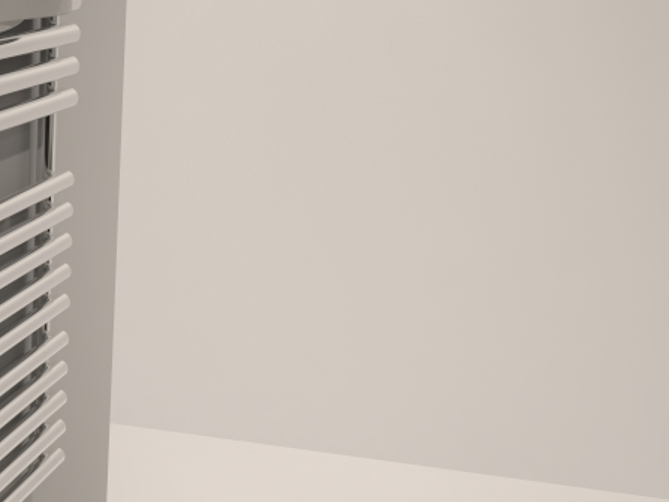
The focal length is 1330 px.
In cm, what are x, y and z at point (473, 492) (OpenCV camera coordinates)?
(31, 54, 302)

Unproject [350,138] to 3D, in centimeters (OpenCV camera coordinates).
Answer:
(4, -25, 299)

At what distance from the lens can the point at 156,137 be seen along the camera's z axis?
3.08 meters

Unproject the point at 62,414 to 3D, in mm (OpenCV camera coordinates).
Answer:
(-327, 195, 1639)

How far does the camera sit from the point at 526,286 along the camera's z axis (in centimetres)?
299

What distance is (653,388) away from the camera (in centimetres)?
299

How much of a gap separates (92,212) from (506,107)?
1.45 metres

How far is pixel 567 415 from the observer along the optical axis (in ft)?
9.99

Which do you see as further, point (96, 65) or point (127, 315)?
point (127, 315)

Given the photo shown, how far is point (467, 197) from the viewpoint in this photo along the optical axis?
9.73 feet

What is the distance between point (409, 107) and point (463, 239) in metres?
0.32

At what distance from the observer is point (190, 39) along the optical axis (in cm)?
301

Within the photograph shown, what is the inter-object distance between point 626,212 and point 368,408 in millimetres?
758

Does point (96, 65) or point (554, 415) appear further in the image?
point (554, 415)

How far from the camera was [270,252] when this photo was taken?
10.2ft

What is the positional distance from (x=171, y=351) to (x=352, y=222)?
1.80 feet

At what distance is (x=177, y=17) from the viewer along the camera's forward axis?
300 centimetres

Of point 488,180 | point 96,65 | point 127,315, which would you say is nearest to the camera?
point 96,65

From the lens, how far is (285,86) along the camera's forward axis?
9.81 feet

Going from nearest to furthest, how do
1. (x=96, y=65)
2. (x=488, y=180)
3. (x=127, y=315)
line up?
1. (x=96, y=65)
2. (x=488, y=180)
3. (x=127, y=315)

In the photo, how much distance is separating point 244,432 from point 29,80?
200cm

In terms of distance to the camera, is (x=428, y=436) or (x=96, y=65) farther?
(x=428, y=436)

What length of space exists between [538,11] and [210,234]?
917 mm
